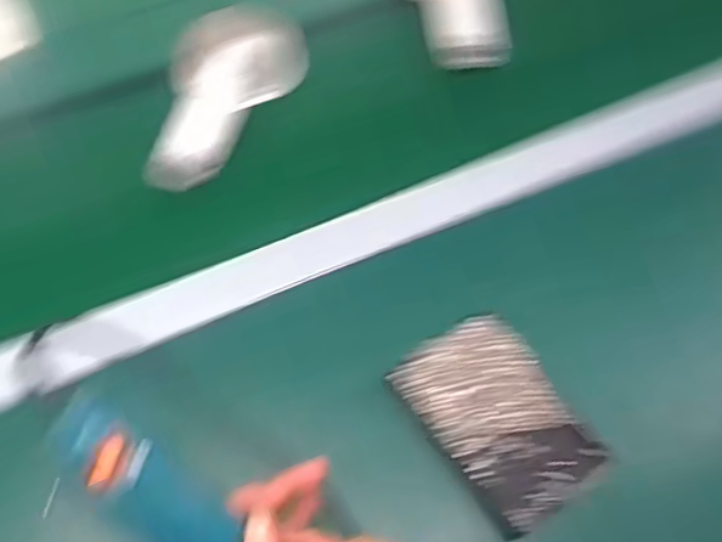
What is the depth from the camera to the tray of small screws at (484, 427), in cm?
51.0
